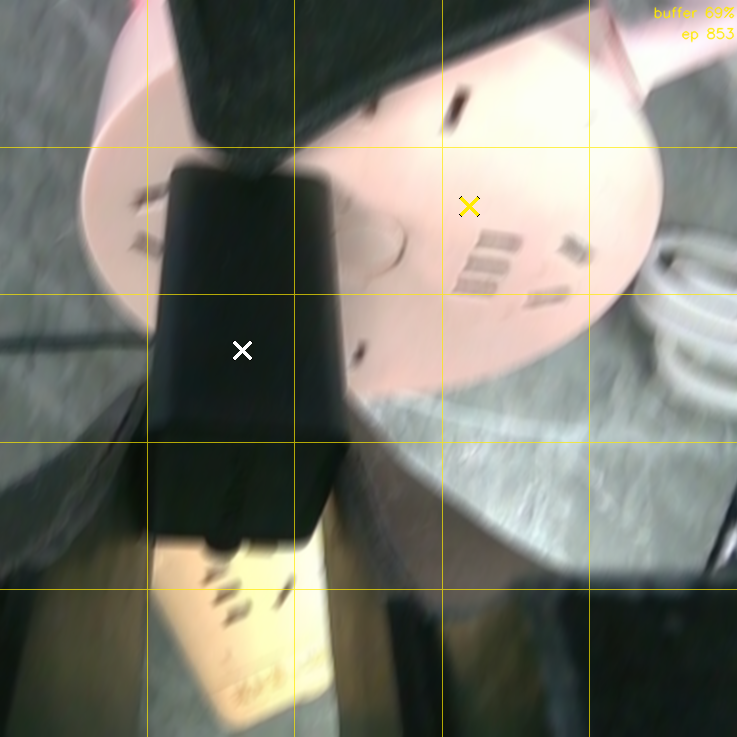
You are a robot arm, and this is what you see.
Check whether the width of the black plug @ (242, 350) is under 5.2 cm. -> yes
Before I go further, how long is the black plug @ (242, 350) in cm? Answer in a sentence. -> Based on the photo, the length of the black plug @ (242, 350) is estimated at 5.7 cm.
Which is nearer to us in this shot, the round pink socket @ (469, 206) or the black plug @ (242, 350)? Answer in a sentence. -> Comparing the round pink socket @ (469, 206) and the black plug @ (242, 350), the smaller distance from the camera belongs to the black plug.
